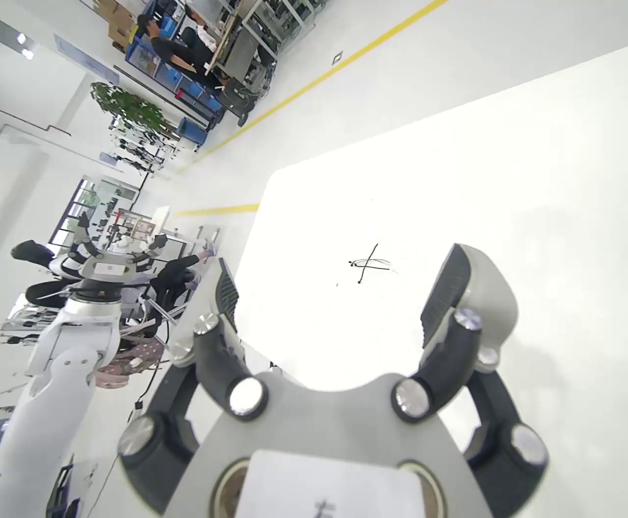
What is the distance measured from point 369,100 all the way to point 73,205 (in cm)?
693.0

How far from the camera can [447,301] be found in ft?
0.288

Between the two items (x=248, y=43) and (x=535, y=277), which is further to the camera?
(x=248, y=43)

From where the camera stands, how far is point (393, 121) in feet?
5.069

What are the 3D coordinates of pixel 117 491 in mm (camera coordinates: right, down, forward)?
(-2371, 2734, 2351)

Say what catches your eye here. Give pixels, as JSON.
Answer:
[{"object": "zip tie", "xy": [369, 265]}]

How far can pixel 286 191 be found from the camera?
741mm

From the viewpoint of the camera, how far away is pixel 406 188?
0.445 metres

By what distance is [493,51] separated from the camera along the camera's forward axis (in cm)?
121.2

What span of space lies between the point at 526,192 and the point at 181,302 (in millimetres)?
3326

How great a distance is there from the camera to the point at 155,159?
5444mm

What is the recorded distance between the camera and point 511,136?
13.73 inches

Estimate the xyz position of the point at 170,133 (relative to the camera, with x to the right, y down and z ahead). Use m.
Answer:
(-3.508, -2.357, 4.736)

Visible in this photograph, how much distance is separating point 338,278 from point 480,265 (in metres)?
0.407

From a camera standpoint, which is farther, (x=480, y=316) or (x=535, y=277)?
(x=535, y=277)

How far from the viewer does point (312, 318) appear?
19.54 inches

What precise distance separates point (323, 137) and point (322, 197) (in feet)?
5.551
